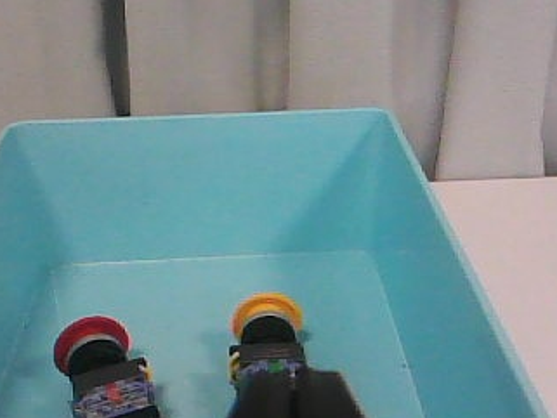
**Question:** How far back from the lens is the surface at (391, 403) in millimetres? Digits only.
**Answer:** 432

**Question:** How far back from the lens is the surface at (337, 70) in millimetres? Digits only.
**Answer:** 627

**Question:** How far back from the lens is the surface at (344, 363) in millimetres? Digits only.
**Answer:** 464

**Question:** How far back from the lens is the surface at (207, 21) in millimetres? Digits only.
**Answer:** 611

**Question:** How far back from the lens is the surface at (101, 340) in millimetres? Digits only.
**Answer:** 425

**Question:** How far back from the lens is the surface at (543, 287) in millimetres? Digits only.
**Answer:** 537

